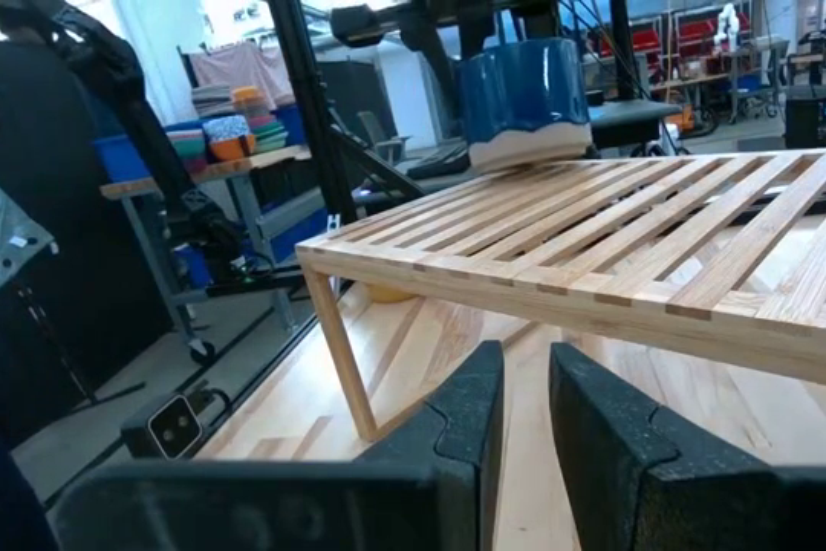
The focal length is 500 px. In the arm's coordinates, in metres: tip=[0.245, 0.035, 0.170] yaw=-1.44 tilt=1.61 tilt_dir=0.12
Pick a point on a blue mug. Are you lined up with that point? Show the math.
Blue mug: pixel (519, 84)
Spot straight below the gripper: (539, 438)
Gap right in the image ~ 0.035 m, ignoring height (the point only appears left of the landing spot because of the viewpoint)
Gap up in the image ~ 0.307 m
Image right, in the arm's axes = (cos(yaw), sin(yaw)) = (cos(-1.44), sin(-1.44)) = (0.130, -0.991)
Image up, in the arm's axes = (-sin(yaw), cos(yaw)) = (0.991, 0.130)
Move = gap right * image right + gap up * image up = 0.035 * (0.130, -0.991) + 0.307 * (0.991, 0.130) = (0.309, 0.005) m
Target = tip + move = (0.245, 0.035) + (0.309, 0.005) = (0.554, 0.040) m
Distance to move = sqrt(0.309**2 + 0.005**2) = 0.309 m
Lined up (within 0.02 m)? 0.309 >= 0.02, so no
